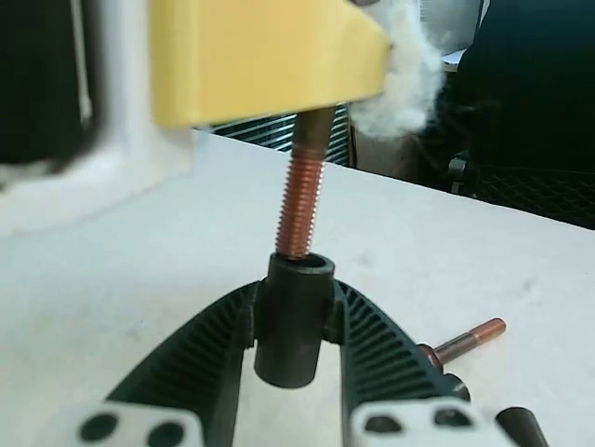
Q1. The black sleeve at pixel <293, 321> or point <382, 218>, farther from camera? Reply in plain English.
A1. Given the black sleeve at pixel <293, 321> and point <382, 218>, the farther one from the lens is point <382, 218>.

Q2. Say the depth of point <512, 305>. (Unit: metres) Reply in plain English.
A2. Point <512, 305> sits 0.296m from the camera.

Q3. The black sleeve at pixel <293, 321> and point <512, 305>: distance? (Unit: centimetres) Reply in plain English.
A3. From the black sleeve at pixel <293, 321> to point <512, 305> it is 23.5cm.

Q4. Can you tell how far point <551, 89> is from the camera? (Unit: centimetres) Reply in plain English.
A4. Point <551, 89> lies at roughly 64.3cm from the camera.

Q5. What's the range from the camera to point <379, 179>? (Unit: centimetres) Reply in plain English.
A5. Point <379, 179> has a depth from the camera of 51.7cm.

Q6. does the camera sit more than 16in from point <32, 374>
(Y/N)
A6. N

